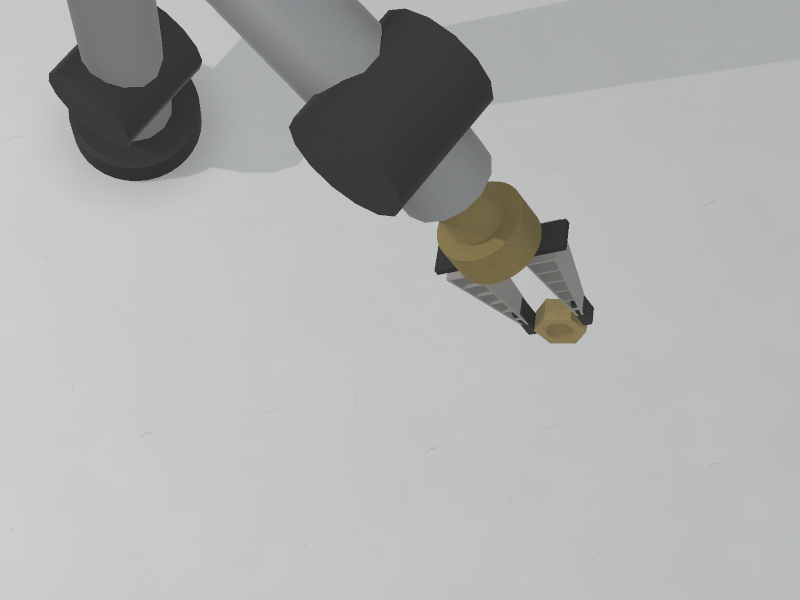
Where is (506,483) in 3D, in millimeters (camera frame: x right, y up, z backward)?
(87, -150, -1365)

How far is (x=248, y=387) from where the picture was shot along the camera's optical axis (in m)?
1.381

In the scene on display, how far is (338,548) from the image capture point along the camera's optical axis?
1340 millimetres

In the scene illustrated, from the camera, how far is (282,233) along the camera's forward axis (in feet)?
4.686

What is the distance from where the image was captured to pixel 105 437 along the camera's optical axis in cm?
136.1

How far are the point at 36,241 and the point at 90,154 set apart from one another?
8.7 cm

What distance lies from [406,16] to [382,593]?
528mm

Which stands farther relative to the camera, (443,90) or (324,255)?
(324,255)

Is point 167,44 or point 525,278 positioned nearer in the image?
point 167,44

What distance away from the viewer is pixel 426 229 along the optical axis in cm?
143.6

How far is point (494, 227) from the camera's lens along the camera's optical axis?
106.7 cm

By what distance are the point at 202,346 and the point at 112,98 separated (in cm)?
22.1

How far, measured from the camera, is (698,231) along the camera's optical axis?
4.752ft

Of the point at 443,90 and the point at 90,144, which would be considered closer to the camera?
the point at 443,90

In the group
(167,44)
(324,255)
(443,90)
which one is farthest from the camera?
(324,255)

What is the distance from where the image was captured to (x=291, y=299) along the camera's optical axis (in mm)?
1409

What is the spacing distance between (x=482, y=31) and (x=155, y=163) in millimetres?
322

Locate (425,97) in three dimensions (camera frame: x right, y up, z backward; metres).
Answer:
(0.015, 0.118, -0.968)

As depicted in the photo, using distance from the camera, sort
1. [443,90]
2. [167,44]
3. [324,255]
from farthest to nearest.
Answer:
[324,255] → [167,44] → [443,90]

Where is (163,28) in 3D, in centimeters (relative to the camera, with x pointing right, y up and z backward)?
(-18.9, 21.7, -133.2)

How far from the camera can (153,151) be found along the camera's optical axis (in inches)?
55.50

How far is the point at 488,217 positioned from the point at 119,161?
0.457m

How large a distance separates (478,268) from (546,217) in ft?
1.248
